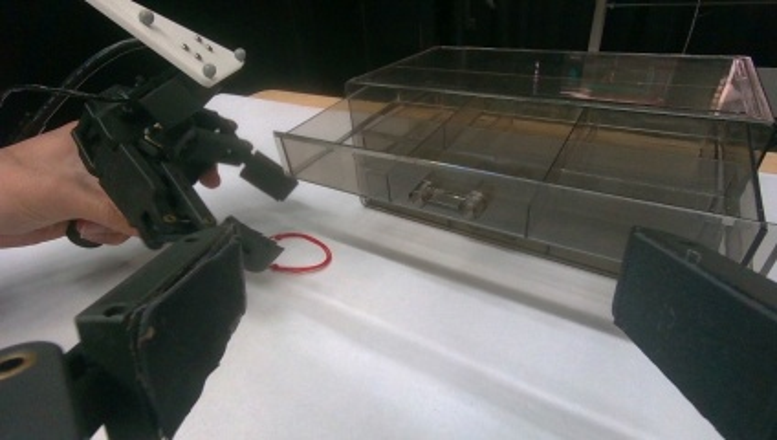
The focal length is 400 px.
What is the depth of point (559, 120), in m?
0.21
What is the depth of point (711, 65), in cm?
25.4
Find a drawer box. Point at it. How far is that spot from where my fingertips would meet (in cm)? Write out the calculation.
Where the fingertips would meet: pixel (419, 242), depth ≈ 11.2 cm
Drawer box: pixel (550, 138), depth ≈ 22.2 cm
Ahead = object depth − fingertip depth = 22.2 − 11.2 = 11.0 cm
Right of the fingertips ≈ 8.2 cm
Down from the fingertips ≈ -5.2 cm
Straight-line distance = √(ahead² + right² + down²) = √(11.0² + 8.2² + (-5.2)²) = 14.7 cm
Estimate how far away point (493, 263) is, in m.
0.27
